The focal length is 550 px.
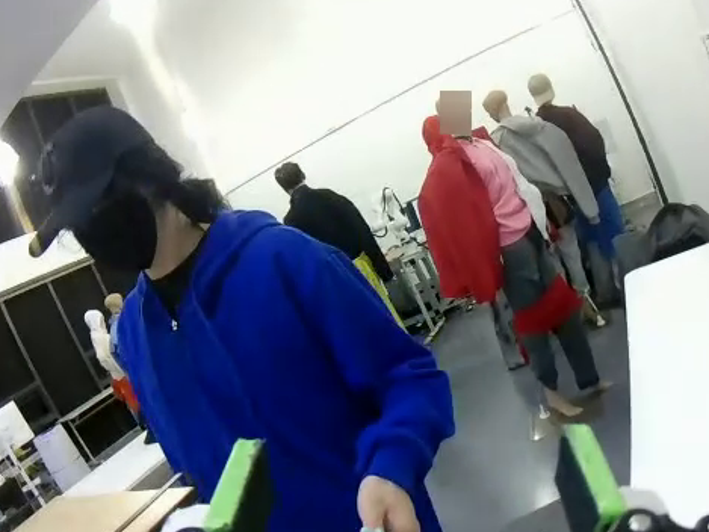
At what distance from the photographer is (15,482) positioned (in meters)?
4.55

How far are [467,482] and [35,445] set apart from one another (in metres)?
4.53

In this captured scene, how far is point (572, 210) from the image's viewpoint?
10.254ft

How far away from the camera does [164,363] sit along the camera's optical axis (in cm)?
77.3

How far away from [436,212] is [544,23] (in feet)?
12.74

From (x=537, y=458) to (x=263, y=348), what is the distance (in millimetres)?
1981

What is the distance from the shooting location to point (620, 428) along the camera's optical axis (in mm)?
2107

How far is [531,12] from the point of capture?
507.0cm

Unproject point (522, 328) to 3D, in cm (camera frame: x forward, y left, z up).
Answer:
(239.0, -76.3, -28.5)

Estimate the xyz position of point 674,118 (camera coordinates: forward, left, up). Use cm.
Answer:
(298.5, -203.6, 97.0)

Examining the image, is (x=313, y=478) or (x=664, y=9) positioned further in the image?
(x=664, y=9)

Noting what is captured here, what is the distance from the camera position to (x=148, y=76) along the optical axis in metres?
6.63

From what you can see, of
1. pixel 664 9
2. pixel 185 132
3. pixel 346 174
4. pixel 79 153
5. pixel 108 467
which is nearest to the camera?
pixel 79 153

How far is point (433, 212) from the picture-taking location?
236.5 cm

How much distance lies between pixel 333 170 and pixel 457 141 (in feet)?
12.93

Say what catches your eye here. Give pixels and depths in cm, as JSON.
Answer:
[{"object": "person", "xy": [287, 395], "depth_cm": 73.0}]

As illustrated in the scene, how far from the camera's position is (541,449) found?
2326 millimetres

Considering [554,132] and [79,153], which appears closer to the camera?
[79,153]
